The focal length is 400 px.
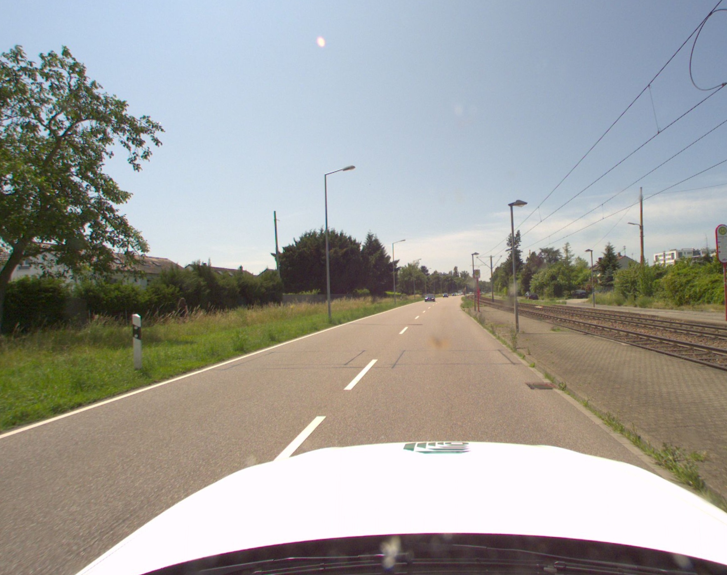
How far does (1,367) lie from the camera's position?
9744 mm

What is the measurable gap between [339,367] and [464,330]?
9.02 m

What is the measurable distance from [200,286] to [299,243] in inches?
1186

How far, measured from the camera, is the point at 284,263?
58.4 meters

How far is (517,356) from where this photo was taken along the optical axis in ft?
30.7

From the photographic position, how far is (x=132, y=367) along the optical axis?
9238mm

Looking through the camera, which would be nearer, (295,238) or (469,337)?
(469,337)

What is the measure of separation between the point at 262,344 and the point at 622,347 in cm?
1006

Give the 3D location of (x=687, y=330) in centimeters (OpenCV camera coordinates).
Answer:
(1149, 149, 1244)

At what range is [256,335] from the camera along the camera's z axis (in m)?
14.7

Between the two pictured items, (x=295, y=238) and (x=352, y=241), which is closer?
(x=295, y=238)

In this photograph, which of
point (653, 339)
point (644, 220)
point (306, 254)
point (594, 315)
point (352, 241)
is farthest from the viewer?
point (352, 241)

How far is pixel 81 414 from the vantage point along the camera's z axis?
6.16m

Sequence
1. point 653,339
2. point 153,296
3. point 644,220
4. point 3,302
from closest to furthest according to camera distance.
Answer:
point 653,339, point 3,302, point 153,296, point 644,220

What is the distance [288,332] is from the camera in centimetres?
1713

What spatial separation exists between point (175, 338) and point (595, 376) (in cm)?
1355

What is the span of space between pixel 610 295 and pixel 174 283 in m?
43.2

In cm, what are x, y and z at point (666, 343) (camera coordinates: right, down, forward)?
(903, 165, 1056)

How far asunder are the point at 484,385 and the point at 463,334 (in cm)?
825

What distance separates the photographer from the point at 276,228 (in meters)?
44.0

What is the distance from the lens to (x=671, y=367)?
6218mm

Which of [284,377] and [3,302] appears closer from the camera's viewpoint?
[284,377]

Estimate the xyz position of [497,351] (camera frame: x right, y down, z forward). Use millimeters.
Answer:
(3623, 1686, 10234)
